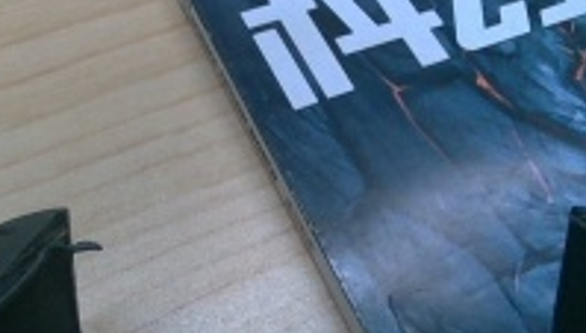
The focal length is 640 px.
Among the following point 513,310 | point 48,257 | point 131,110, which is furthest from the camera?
point 131,110

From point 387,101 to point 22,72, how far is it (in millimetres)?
82

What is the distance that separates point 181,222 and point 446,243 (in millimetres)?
52

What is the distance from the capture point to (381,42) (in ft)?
0.485

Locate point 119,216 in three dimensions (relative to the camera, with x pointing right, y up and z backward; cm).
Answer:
(-3.5, -1.0, -12.7)

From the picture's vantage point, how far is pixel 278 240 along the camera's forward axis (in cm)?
12.9

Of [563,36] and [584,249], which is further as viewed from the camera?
[563,36]

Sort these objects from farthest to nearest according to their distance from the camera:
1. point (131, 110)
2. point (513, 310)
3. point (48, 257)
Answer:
point (131, 110)
point (513, 310)
point (48, 257)

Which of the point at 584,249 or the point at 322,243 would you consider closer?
the point at 584,249

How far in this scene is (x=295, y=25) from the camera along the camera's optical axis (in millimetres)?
148

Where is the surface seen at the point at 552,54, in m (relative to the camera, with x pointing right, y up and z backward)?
(0.059, 0.025, -0.152)

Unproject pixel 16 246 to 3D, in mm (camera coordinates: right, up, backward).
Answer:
(-34, -10, -75)

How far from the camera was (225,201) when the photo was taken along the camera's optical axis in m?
0.132

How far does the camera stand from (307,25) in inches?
5.83

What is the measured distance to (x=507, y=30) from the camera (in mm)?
154

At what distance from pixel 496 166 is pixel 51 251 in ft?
0.303

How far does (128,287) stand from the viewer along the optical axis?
0.120m

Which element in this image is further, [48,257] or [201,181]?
[201,181]

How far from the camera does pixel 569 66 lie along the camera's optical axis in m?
0.151

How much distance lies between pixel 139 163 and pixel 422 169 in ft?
0.193

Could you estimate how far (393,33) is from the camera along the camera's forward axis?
15.0 centimetres

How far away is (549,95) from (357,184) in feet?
0.164

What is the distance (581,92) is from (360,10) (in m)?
0.052
